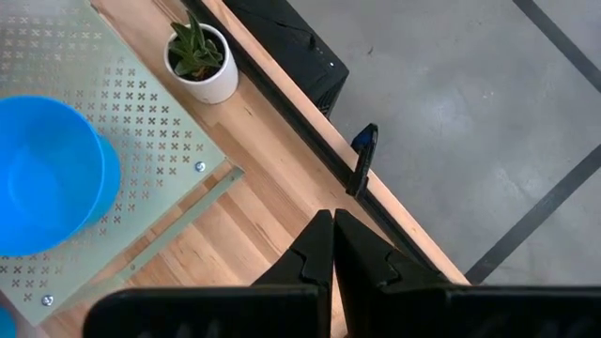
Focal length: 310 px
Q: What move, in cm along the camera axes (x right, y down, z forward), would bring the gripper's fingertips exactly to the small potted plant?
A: -13.3, -14.8, 23.8
